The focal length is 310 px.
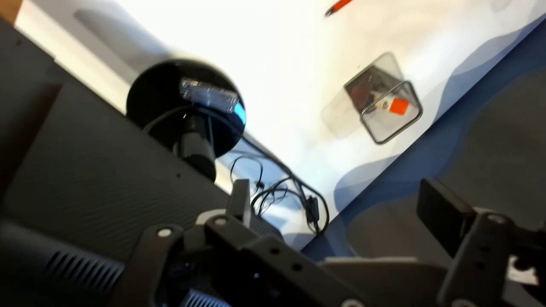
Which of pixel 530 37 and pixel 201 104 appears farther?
pixel 530 37

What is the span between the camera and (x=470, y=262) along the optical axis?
85 mm

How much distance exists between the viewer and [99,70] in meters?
0.472

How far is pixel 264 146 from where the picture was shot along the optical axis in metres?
0.637

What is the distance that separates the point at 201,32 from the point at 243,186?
0.400 m

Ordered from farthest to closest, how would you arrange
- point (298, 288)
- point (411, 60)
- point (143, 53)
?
point (411, 60) → point (143, 53) → point (298, 288)

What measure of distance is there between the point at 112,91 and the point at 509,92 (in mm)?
723

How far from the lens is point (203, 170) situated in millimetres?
442

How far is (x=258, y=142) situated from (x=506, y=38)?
540mm

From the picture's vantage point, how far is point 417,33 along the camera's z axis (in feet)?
1.885

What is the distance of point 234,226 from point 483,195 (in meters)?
0.602

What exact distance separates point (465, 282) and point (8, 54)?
0.369m

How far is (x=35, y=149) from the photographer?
0.222 metres

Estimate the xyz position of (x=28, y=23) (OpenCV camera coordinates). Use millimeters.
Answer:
(-327, -174, 415)

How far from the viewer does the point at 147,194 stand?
304 millimetres

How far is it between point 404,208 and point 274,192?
11.22 inches

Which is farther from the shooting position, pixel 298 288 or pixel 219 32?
pixel 219 32

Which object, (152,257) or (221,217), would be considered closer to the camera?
(152,257)

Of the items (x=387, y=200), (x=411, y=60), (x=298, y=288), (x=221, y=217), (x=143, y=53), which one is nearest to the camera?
(x=298, y=288)

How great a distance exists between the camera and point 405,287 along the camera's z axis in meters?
0.085

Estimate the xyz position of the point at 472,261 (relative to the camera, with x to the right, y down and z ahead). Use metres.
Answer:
(0.054, 0.029, 0.086)

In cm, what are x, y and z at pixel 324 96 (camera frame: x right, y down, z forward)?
(9.7, -11.3, 60.7)

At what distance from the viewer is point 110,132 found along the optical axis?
12.42 inches
